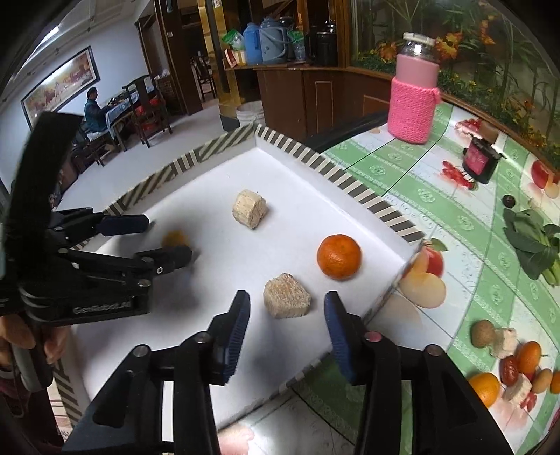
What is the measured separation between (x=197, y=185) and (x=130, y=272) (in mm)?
148

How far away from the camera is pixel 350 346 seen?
7.1 centimetres

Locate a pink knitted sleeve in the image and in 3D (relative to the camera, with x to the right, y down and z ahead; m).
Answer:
(414,105), at (0.189, -0.199, 0.228)

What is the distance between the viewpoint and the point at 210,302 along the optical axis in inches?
5.92

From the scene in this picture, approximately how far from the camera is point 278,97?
121.8 cm

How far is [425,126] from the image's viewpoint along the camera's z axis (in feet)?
0.82

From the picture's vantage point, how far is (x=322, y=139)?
0.28 meters

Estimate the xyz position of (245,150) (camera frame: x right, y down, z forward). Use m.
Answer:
(-0.050, -0.112, 0.247)

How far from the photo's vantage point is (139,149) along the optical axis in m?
2.32

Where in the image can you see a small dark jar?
(479, 163)

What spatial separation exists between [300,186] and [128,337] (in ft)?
0.71

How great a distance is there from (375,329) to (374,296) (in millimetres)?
25

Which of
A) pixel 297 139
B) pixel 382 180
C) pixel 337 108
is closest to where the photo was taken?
pixel 382 180

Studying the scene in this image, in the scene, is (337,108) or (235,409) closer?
(235,409)

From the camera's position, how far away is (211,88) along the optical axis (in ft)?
10.77

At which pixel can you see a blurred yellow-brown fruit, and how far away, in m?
(174,238), 0.183 m

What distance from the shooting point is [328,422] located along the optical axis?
99 mm

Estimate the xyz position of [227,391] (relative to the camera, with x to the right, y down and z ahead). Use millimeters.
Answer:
(-39, 99, 113)

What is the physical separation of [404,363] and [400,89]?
1.116 ft
